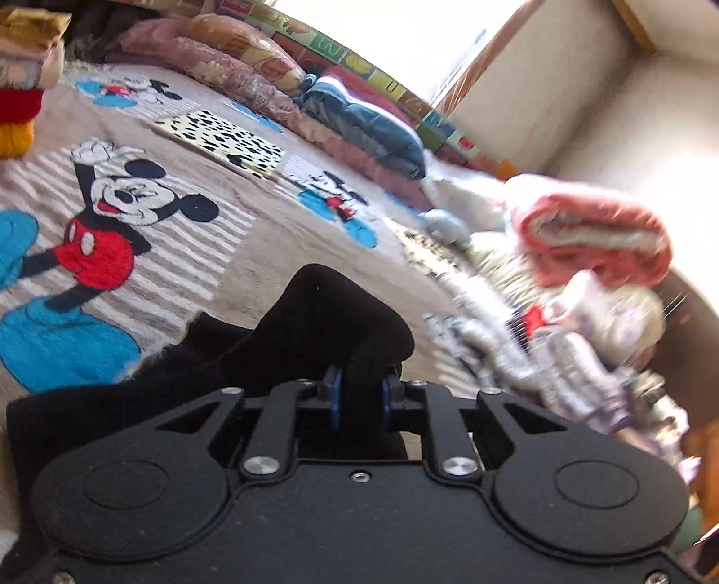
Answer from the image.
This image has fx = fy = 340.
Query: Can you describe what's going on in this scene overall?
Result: A black gripper is positioned at a piece of black fabric lying on a beige blanket printed with Mickey Mouse figures. Folded and heaped bedding and clothes surround the blanket, including a pink roll on the right. A bright window and pale walls are visible at the top.
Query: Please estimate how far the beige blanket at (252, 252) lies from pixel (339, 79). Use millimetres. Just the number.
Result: 1156
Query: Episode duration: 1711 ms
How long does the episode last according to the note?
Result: 1711 ms
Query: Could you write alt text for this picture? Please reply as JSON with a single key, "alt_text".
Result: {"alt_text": "A black gripper in front of a dark cloth on a cartoon-print blanket, with piles of folded fabric and a bright window behind."}
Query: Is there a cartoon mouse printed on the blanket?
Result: Yes, there is.
